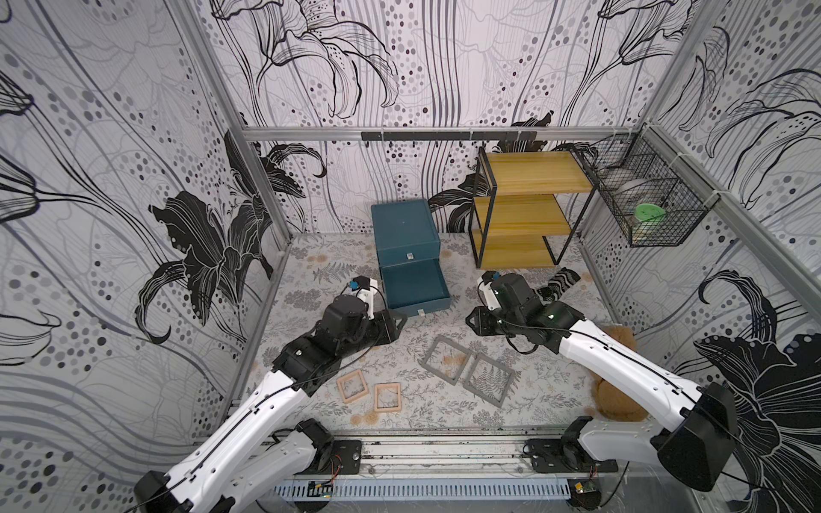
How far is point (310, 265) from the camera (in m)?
1.148
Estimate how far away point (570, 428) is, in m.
0.684
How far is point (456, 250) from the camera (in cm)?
119.0
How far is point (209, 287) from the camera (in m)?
0.830
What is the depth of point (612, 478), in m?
0.719
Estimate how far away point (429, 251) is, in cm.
93.5
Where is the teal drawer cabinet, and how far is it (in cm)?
(395, 224), 96.6 cm
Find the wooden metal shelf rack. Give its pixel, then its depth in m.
(515, 205), 1.075 m
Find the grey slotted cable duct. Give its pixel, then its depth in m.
(518, 489), 0.711 m
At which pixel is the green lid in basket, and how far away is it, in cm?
(643, 212), 80.5 cm
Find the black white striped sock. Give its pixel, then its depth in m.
(564, 277), 1.071 m
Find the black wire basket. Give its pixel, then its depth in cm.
(650, 195), 91.1 cm
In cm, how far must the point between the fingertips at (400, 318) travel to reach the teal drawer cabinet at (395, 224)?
34.8
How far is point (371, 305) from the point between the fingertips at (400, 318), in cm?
10.8
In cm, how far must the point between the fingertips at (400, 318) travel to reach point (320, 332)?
22.6
